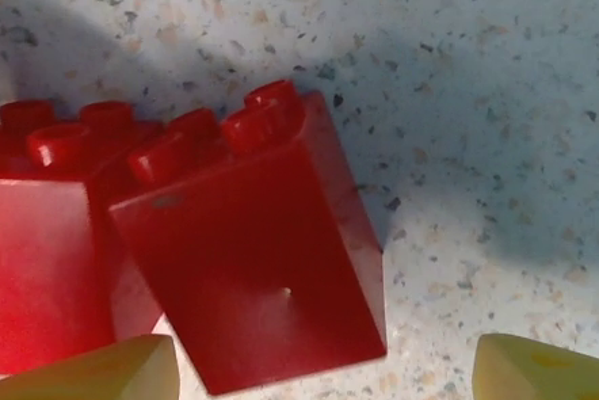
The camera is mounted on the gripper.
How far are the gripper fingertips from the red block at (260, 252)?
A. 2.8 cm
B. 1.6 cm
A. 2.8 cm
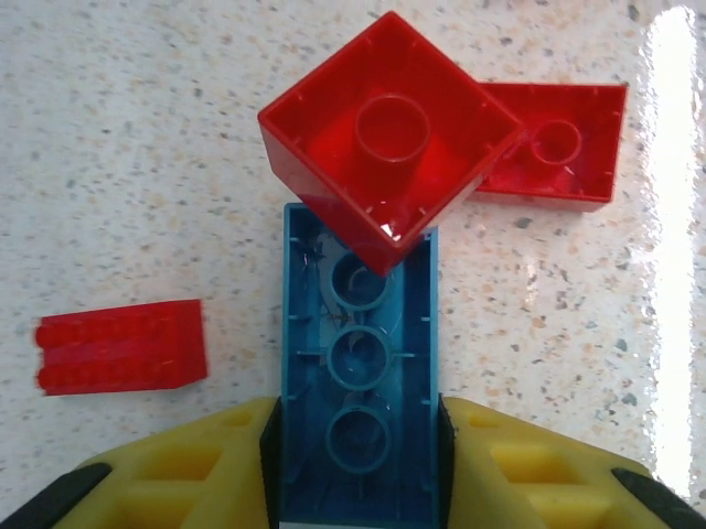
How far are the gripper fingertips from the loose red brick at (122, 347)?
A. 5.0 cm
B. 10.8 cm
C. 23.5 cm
B. 10.8 cm
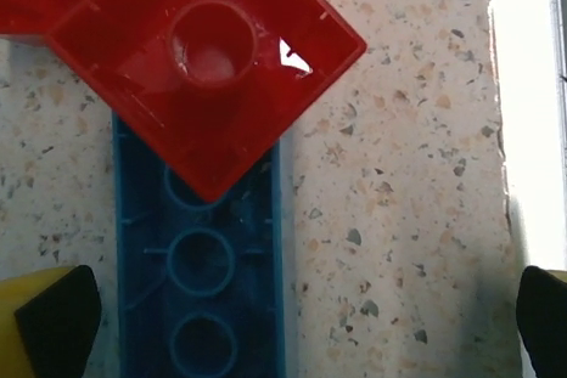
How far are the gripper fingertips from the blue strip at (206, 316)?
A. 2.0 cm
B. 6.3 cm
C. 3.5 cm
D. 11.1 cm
A. 2.0 cm
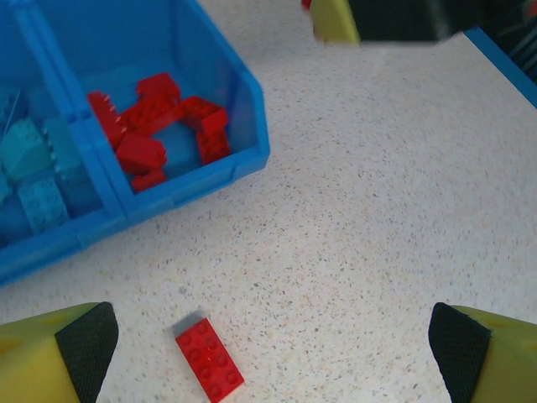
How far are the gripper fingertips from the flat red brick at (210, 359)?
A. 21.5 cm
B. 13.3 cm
A. 21.5 cm
